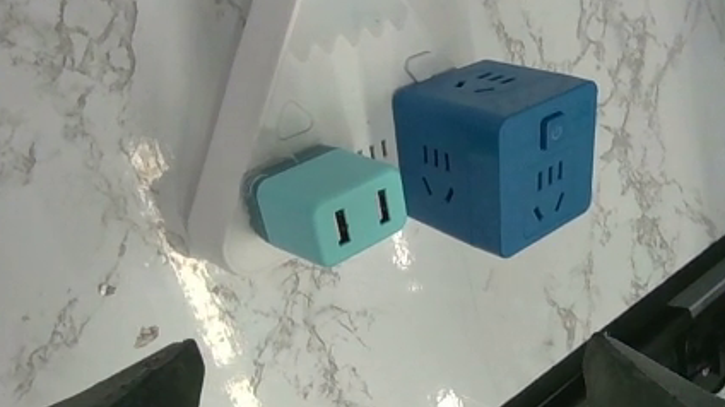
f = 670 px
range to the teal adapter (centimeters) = 22
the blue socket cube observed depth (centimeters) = 24
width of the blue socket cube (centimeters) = 8
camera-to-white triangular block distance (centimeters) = 24
